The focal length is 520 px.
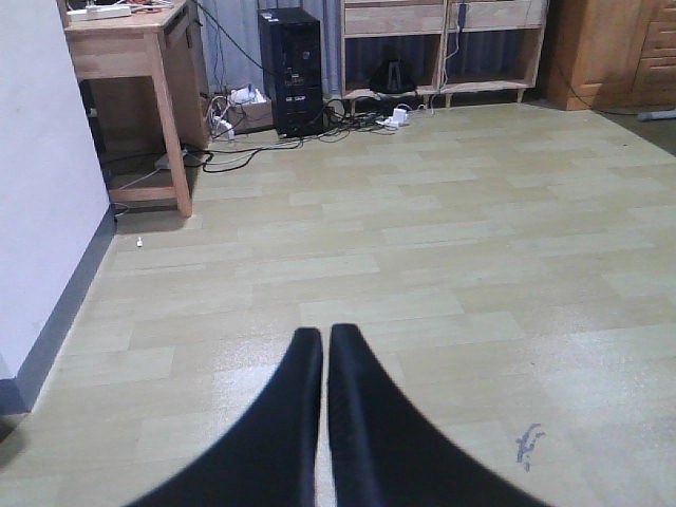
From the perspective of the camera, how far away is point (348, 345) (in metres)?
0.104

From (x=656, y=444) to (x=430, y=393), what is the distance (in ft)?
1.588

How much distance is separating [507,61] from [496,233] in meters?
1.934

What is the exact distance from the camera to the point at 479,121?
2984 mm

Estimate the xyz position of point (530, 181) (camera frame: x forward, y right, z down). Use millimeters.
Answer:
(2297, 881, -225)

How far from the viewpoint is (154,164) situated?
2602mm

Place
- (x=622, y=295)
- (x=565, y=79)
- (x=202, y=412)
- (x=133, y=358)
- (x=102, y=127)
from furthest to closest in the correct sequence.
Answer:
1. (x=565, y=79)
2. (x=102, y=127)
3. (x=622, y=295)
4. (x=133, y=358)
5. (x=202, y=412)

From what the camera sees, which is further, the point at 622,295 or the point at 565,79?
the point at 565,79

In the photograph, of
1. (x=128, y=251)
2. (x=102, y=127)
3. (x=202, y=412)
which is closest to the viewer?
(x=202, y=412)

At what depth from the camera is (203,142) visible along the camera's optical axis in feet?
9.057

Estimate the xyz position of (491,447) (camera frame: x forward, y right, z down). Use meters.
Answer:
(1.144, 0.352, 0.466)

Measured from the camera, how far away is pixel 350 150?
2.686m

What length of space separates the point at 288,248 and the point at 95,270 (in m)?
0.658

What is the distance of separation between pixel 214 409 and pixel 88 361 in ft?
1.351

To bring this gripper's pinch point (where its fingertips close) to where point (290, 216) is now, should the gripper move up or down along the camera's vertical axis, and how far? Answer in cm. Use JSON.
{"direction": "up", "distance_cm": 9.6}

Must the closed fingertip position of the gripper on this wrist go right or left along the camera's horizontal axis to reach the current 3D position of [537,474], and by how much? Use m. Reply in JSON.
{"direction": "right", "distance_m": 0.425}

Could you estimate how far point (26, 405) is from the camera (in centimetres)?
125.8

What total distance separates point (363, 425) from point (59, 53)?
1858 millimetres

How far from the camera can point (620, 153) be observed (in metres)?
2.530

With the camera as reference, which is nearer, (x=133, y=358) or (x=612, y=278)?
(x=133, y=358)

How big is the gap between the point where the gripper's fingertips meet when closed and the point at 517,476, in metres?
1.139

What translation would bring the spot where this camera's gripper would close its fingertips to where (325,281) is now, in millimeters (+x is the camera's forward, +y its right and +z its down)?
(1574, -11, 130)

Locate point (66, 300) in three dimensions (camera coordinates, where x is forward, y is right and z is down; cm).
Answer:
(151.9, -76.3, 19.7)

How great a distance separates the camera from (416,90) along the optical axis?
10.348 feet

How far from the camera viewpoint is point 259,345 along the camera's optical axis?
1442 millimetres

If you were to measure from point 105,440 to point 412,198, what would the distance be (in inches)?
57.17

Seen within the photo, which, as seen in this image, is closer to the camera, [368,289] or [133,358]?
[133,358]
